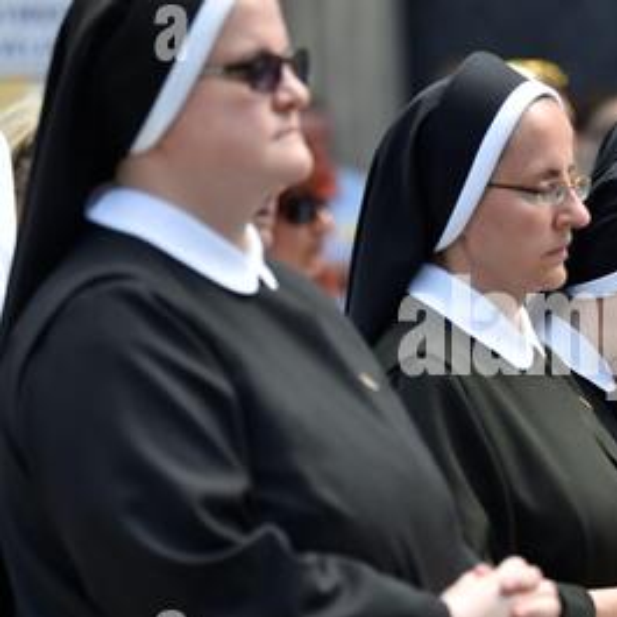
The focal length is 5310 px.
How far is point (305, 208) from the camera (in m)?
14.744
